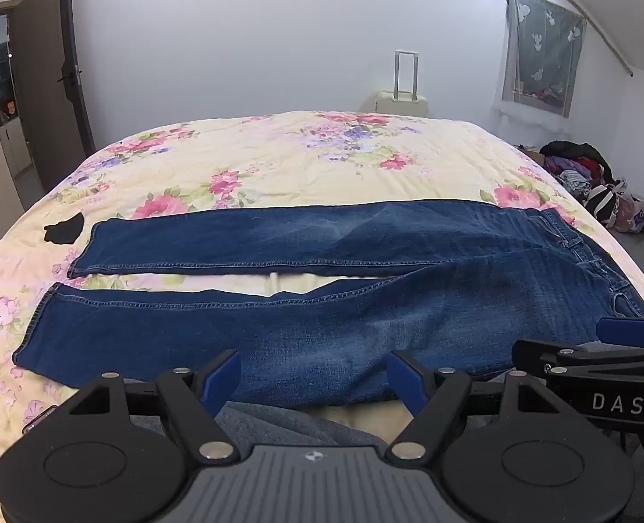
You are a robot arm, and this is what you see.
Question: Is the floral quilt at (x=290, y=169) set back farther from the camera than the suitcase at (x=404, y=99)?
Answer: no

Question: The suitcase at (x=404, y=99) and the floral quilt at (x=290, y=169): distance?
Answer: roughly 1.62 m

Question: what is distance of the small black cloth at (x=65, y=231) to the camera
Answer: roughly 0.58 m

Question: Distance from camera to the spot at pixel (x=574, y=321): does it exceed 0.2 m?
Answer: yes

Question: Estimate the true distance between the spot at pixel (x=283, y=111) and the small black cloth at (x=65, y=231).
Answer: roughly 1.91 m

